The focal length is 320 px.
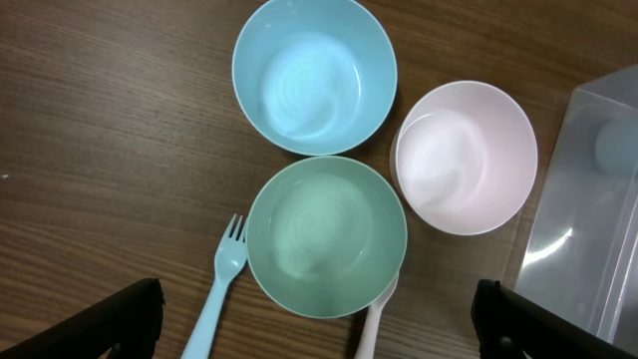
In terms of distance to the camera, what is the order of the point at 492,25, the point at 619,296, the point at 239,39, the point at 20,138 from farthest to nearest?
1. the point at 619,296
2. the point at 492,25
3. the point at 20,138
4. the point at 239,39

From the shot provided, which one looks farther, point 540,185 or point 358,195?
point 540,185

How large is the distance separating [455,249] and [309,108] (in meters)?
0.18

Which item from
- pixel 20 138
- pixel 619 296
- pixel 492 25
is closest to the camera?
pixel 20 138

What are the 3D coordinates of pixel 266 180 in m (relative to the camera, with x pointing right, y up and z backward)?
(-0.045, -0.001, -0.274)

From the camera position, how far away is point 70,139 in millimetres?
253

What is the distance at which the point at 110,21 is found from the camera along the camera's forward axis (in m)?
0.26

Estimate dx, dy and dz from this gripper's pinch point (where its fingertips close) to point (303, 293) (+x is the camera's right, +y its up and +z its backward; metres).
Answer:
(-0.012, -0.057, -0.163)

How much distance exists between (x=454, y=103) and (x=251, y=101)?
0.17 m

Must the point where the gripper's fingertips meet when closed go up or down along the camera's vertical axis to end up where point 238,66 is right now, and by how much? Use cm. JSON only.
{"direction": "up", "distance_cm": 11.6}

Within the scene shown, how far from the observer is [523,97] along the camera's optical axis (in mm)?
304

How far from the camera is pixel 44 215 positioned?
0.827ft

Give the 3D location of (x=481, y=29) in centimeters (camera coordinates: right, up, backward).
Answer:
(15.1, 14.0, -29.7)

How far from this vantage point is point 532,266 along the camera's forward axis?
0.31 meters

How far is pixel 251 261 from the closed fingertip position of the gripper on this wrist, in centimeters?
14.6

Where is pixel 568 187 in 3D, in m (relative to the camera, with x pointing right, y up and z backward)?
(0.243, -0.007, -0.312)

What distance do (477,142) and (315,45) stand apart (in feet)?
0.56

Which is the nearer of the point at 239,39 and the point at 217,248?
the point at 239,39

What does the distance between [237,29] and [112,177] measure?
0.16m

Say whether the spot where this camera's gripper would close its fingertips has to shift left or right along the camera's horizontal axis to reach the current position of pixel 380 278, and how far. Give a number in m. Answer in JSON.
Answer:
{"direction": "right", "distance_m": 0.048}

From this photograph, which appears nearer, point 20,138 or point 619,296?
point 20,138

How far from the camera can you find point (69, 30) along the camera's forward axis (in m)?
0.25

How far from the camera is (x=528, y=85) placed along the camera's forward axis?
1.000 feet

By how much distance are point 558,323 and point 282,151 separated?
23.1 cm

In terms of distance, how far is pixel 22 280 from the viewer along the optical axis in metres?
0.25

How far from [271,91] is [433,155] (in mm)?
153

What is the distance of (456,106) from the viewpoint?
0.28 meters
